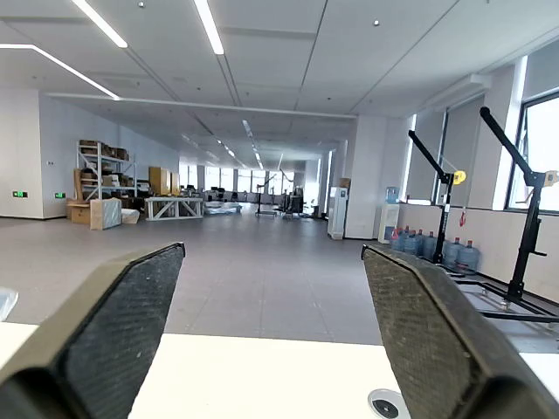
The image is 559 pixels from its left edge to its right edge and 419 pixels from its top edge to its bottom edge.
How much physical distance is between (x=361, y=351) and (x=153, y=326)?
42.4 cm

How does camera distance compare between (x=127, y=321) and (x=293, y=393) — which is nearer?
(x=127, y=321)

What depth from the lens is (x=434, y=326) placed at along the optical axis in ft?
0.194

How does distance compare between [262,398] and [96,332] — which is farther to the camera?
[262,398]

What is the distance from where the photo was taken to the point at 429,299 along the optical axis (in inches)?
2.40

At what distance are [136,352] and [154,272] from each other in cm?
2.1

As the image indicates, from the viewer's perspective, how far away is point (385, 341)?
83 millimetres

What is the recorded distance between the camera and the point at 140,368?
7.1cm

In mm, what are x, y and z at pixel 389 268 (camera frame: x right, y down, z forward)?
(33, 12, 79)

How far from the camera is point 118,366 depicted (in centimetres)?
6.2

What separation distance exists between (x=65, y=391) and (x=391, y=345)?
0.078 meters

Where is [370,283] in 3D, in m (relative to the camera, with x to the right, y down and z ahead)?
(0.032, 0.019, 0.093)

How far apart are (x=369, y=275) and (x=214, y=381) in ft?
1.068

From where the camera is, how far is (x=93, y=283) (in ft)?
0.201

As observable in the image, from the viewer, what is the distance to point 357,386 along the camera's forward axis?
1.150ft

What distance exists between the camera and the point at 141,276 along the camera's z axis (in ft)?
0.234

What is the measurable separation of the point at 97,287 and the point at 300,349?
409 millimetres

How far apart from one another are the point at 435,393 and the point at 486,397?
0.014 m

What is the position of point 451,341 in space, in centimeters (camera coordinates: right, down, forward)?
(3.5, 2.3, 5.4)

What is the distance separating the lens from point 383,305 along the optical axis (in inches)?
3.28

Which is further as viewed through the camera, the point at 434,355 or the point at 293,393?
the point at 293,393
